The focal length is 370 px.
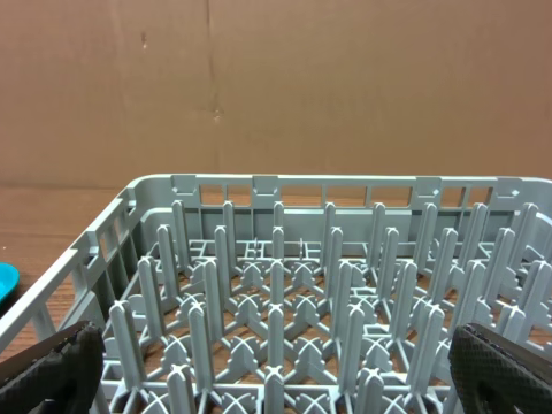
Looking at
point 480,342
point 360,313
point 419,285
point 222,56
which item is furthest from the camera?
point 222,56

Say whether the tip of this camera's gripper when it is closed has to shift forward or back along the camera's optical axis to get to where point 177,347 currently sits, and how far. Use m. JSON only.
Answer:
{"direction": "forward", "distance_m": 0.213}

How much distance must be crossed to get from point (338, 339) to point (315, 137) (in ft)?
1.165

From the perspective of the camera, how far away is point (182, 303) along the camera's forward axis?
0.369 metres

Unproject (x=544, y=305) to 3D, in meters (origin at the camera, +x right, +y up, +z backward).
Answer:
(0.262, -0.096, -0.360)

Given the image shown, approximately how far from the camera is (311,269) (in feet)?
1.397

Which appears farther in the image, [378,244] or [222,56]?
[222,56]

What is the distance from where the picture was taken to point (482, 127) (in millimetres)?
572

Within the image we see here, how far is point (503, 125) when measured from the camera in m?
0.569

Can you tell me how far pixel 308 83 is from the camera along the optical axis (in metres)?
0.558

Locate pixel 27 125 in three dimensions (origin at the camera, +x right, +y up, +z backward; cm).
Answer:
(-42.0, 13.7, -62.4)

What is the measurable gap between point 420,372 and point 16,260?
0.469m

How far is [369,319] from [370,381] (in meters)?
0.122

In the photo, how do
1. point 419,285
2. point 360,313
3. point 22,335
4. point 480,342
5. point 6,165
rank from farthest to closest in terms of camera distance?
point 6,165 > point 419,285 > point 22,335 > point 360,313 > point 480,342

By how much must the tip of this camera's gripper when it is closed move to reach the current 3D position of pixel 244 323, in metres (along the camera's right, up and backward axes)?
(-0.030, -0.076, -0.259)

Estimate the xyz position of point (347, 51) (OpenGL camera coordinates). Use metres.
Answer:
(0.104, 0.224, -0.534)

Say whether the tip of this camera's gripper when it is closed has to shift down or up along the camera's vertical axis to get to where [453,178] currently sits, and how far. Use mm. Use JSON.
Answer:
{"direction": "up", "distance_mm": 67}

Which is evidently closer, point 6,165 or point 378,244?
point 378,244

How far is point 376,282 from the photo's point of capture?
40.9 centimetres

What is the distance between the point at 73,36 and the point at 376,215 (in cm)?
51.3

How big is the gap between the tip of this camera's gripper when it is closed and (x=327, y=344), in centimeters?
24.4

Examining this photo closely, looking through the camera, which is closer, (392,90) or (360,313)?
(360,313)

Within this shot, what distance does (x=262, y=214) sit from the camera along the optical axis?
446mm

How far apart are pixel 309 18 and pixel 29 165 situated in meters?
0.538

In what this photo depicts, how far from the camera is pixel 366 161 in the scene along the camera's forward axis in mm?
610

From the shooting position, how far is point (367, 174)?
2.035 feet

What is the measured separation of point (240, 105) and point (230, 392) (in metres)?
0.425
